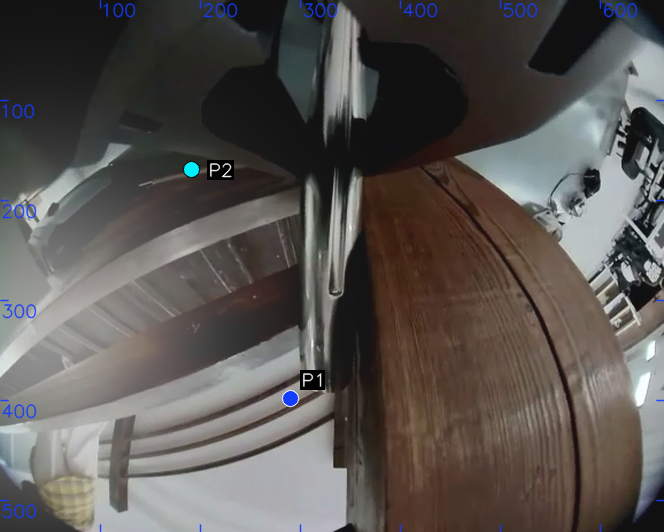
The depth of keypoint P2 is 0.629 m.
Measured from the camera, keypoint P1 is 1.138 m away.
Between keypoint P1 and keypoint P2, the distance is 1.594 m.
